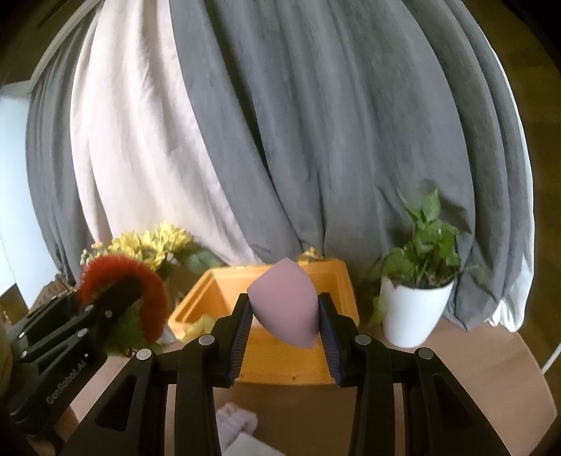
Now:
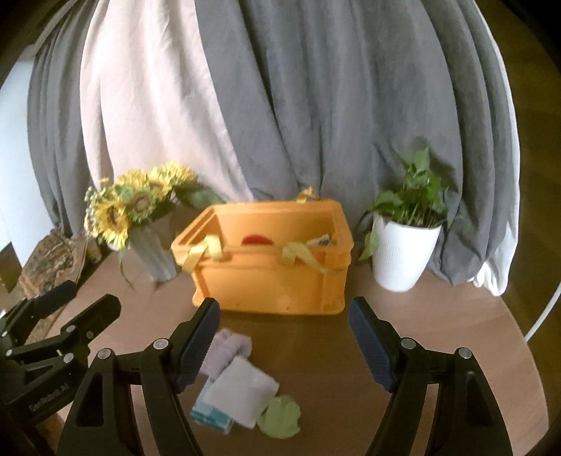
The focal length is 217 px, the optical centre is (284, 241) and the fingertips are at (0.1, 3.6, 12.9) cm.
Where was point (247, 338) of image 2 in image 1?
[252, 415]
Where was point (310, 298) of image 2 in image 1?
[317, 366]
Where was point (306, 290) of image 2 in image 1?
[312, 357]
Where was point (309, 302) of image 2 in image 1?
[317, 371]
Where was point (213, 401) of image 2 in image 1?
out of view
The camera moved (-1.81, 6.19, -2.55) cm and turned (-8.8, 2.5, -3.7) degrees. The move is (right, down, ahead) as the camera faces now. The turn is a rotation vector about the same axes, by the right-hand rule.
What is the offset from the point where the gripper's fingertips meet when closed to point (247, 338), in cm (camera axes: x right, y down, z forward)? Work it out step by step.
Match in image 1: (252, 415)
Lens distortion: too large to triangulate
Depth ≈ 28.7 cm
Right of the camera ≈ -5.3 cm
Down from the camera ≈ 14.0 cm
From the fingertips = (right, down, depth) − fingertips = (-5.3, 14.0, 28.7) − (0.1, 3.6, 12.9) = (-5.4, 10.4, 15.8) cm
Would closing now pinch that exact spot? no
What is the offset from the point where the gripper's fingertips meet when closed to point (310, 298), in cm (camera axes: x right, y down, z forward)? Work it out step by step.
Match in image 1: (317, 366)
Lens distortion: too large to triangulate
Depth ≈ 35.9 cm
Right of the camera ≈ 4.5 cm
Down from the camera ≈ 9.8 cm
From the fingertips = (right, down, depth) − fingertips = (4.5, 9.8, 35.9) − (0.1, 3.6, 12.9) = (4.4, 6.2, 23.0) cm
Would closing now pinch that exact spot? no
